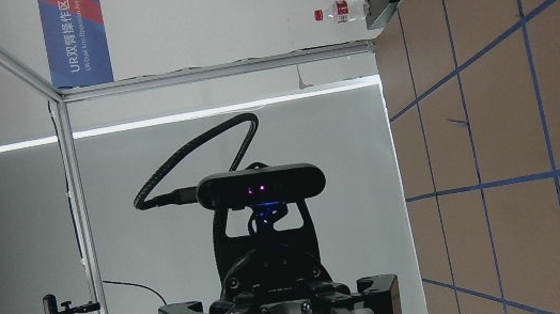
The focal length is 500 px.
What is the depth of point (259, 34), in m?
2.563
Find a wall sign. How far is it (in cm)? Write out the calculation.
Position in the image: (74, 29)
Edge pixels: (44, 38), (103, 27)
Span in pixels = sqrt((103 - 44)^2 + (38 - 27)^2) = 60 px
True span ≈ 29.7 cm
Distance = focal length * true span / span in pixels = 500 * 29.7 / 60 = 247.5 cm
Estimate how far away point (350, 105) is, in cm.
260.3
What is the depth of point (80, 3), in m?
2.501
